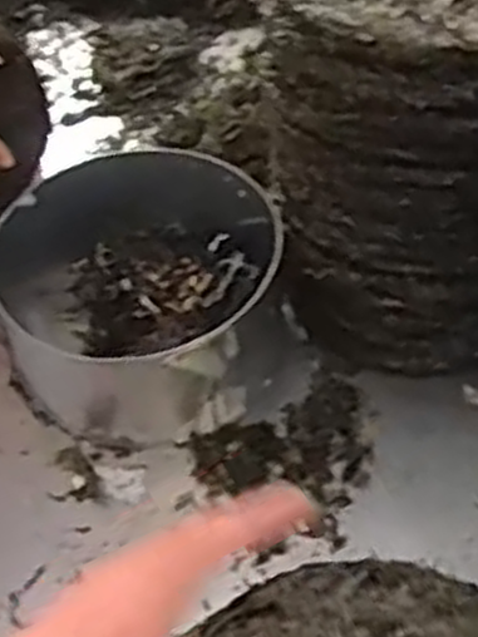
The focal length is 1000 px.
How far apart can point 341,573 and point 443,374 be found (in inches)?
6.93

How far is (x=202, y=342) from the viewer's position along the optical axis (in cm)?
58.6

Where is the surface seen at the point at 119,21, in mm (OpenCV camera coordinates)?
(-121, -300, 992)

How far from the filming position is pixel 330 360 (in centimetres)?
67.2

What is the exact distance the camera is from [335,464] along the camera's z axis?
62.2cm

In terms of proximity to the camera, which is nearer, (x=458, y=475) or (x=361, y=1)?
(x=361, y=1)

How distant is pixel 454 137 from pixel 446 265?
0.089 metres

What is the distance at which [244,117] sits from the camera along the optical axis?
80.1 centimetres

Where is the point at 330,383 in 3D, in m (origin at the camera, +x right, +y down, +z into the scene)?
(0.060, 0.042, 0.659)

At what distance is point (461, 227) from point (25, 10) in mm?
620

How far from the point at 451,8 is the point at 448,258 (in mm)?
145

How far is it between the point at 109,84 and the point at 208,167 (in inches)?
10.58

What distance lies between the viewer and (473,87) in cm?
51.3

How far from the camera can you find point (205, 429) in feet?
2.104

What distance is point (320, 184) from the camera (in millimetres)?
591

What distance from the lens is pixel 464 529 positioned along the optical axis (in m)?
0.585

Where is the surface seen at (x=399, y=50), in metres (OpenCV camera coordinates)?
(0.083, -0.139, 0.511)

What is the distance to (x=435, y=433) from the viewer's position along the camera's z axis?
635mm

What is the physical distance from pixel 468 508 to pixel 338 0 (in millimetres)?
302
